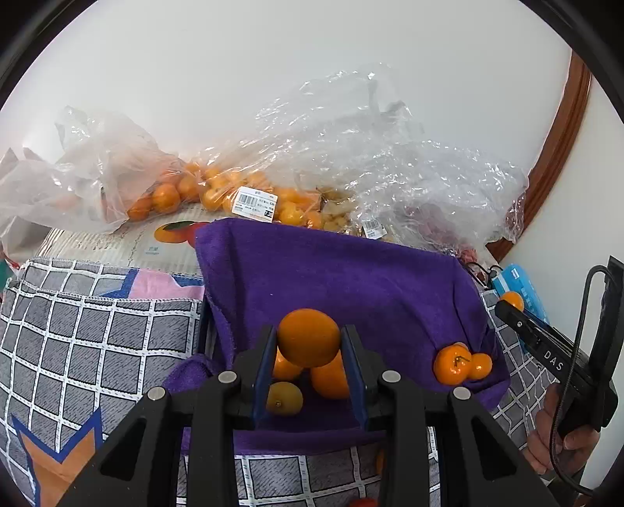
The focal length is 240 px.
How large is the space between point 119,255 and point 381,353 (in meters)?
0.30

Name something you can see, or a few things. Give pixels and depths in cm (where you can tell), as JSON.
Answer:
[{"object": "round orange fruit", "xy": [309, 337], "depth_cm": 10.7}, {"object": "checked cloth", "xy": [86, 335]}, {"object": "purple towel", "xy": [351, 273], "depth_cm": 27.8}, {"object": "yellowish kumquat", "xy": [285, 398], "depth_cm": 14.5}]

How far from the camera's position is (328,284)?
0.26 meters

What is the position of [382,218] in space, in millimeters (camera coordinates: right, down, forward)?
(96, -68, 294)

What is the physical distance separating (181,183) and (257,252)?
161 millimetres

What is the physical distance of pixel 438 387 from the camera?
0.663 ft

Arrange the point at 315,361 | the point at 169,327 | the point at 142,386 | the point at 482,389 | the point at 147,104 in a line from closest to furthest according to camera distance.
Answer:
the point at 315,361
the point at 142,386
the point at 169,327
the point at 482,389
the point at 147,104

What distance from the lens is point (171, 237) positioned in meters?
0.24

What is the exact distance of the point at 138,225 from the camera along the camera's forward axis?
0.24m

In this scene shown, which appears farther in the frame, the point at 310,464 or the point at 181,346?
the point at 181,346

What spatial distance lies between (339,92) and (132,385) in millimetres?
345

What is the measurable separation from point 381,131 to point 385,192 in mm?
95

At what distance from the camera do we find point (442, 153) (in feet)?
0.77

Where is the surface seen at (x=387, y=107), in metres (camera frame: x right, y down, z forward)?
(0.122, -0.254, 0.293)

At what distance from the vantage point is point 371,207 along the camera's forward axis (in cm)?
29.0

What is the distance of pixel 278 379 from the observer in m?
0.17

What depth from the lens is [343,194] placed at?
1.032 feet

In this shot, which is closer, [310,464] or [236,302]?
[310,464]
